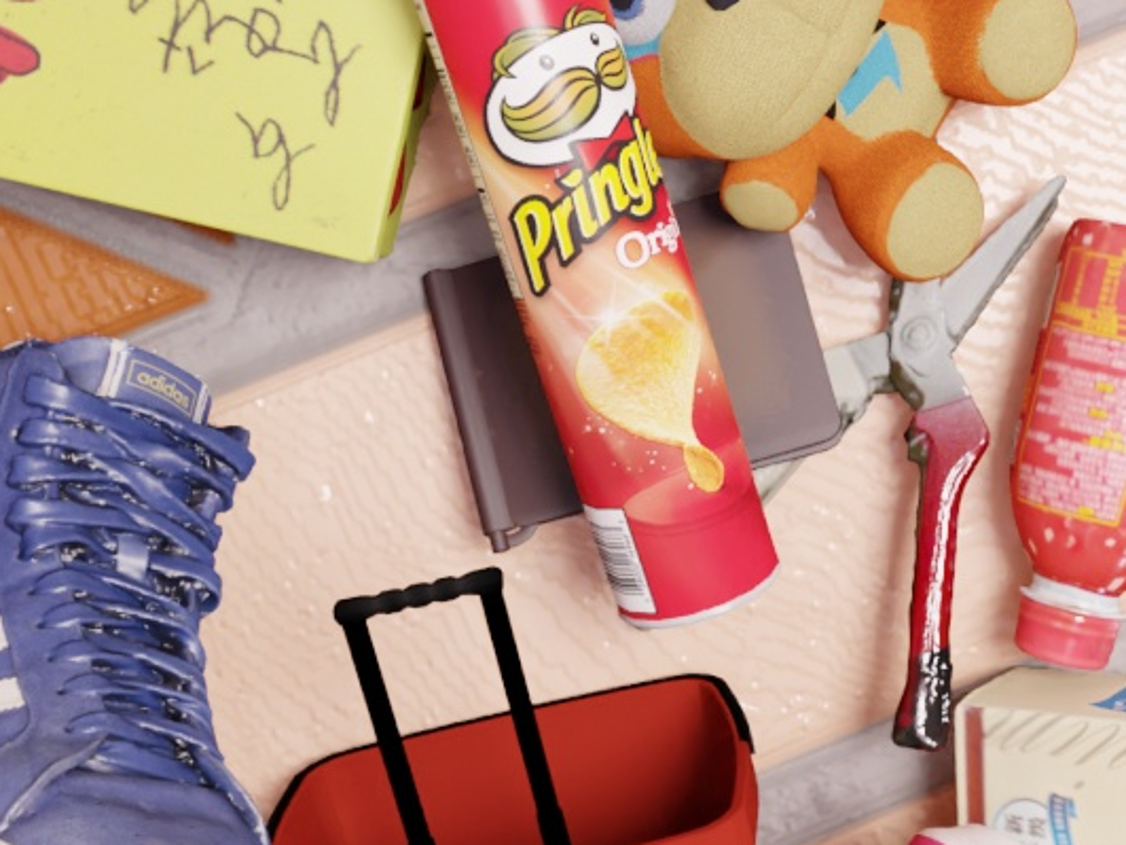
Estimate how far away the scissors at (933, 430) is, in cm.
61.4
